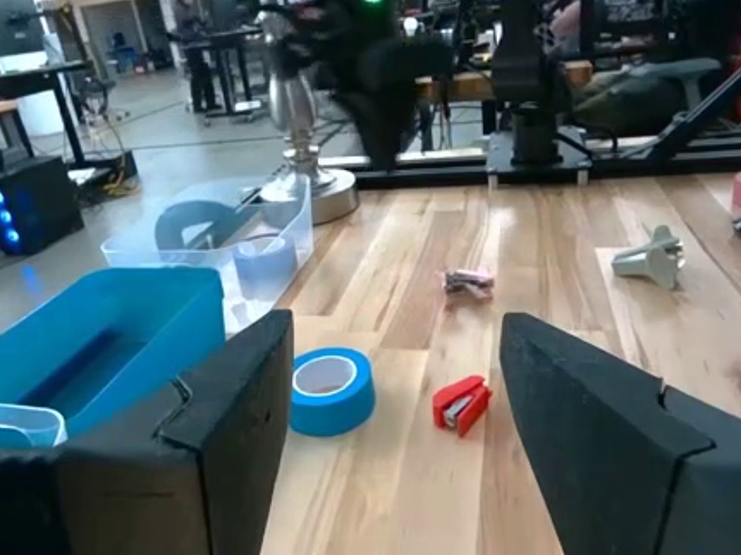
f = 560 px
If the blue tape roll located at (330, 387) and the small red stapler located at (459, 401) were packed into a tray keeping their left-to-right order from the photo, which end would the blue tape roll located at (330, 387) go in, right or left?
left
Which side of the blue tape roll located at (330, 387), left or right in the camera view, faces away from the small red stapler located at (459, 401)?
left
